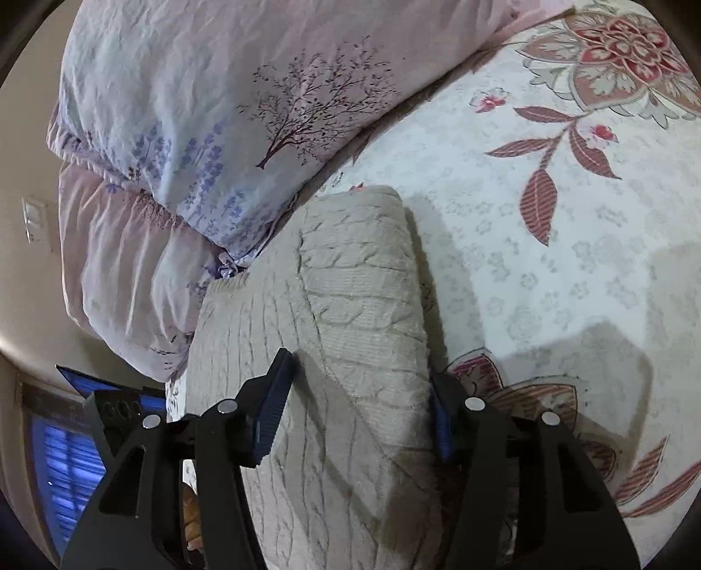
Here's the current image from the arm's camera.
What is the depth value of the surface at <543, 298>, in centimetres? 8.5cm
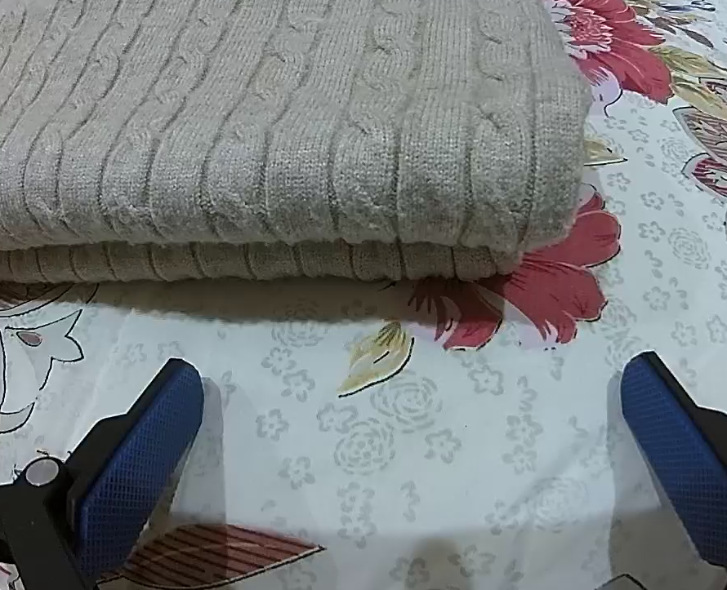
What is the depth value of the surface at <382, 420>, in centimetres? 11.0cm
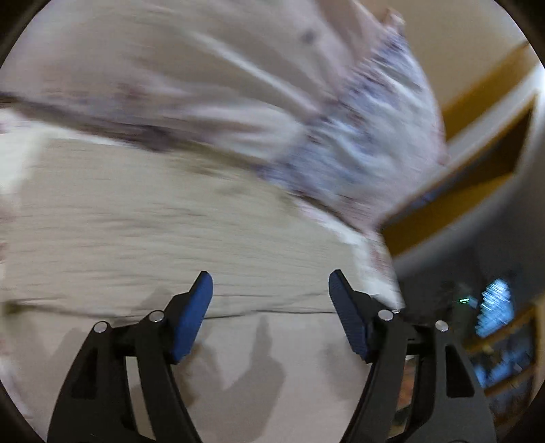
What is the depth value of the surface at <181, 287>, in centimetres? 15.2cm
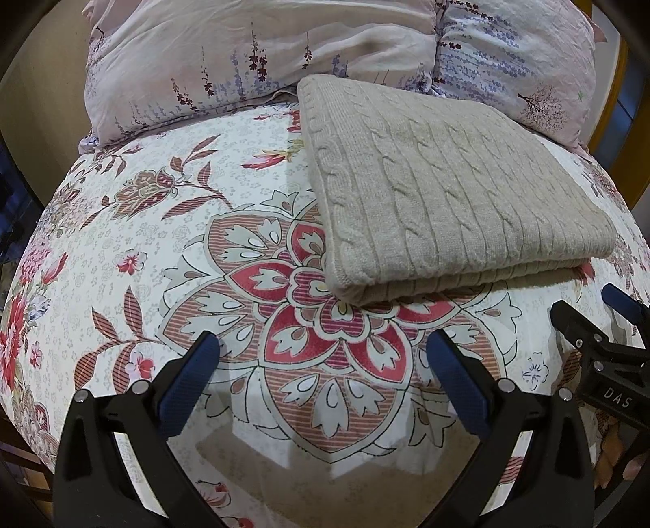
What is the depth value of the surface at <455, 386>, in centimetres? 7.6cm
